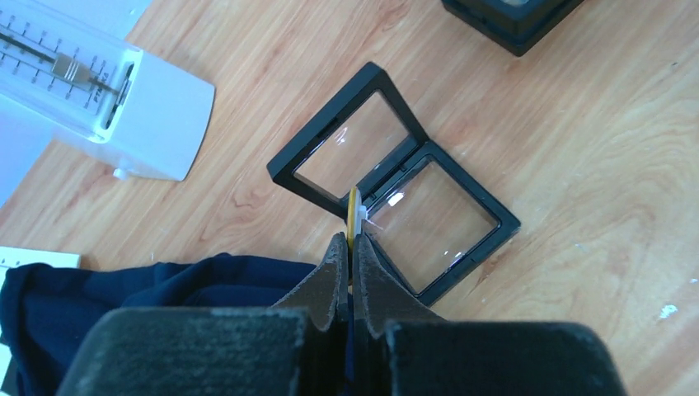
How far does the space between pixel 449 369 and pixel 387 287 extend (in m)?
0.060

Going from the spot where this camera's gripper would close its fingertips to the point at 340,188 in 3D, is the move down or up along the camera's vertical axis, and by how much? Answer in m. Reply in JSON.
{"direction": "up", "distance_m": 0.026}

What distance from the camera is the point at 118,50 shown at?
26.7 cm

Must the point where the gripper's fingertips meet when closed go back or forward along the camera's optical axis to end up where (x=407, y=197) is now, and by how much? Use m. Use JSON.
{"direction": "forward", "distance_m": 0.059}

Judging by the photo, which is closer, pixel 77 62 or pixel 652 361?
pixel 652 361

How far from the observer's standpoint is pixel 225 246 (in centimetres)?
26.2

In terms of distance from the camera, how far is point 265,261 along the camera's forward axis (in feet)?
0.729

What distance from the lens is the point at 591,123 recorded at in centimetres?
17.5

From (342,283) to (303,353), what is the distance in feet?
0.206

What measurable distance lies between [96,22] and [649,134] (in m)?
0.557

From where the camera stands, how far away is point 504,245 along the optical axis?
0.177m

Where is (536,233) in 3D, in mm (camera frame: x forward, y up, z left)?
(172, -16, -88)

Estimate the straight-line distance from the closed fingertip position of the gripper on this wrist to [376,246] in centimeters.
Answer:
5.5

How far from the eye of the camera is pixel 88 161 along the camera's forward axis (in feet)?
1.291

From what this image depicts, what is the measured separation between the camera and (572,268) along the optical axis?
0.161m

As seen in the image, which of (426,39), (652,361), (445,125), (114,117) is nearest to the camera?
(652,361)

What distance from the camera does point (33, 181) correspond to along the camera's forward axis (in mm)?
444

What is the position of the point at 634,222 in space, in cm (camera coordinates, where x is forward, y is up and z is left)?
(15.6, -0.9, -12.3)

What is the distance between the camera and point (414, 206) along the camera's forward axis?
0.205m

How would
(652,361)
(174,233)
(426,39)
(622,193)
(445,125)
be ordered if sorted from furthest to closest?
1. (174,233)
2. (426,39)
3. (445,125)
4. (622,193)
5. (652,361)

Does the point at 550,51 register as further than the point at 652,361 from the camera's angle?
Yes

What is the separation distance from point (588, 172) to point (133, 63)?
1.036ft

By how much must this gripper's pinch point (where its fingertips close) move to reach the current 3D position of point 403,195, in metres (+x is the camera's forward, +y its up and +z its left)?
(0.061, 0.021, -0.029)

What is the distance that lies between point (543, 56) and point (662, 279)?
125 mm

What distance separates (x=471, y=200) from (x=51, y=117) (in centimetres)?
28.3

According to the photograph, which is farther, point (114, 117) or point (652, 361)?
point (114, 117)

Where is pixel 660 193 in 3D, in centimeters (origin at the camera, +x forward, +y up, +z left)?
(15.4, 0.3, -13.4)
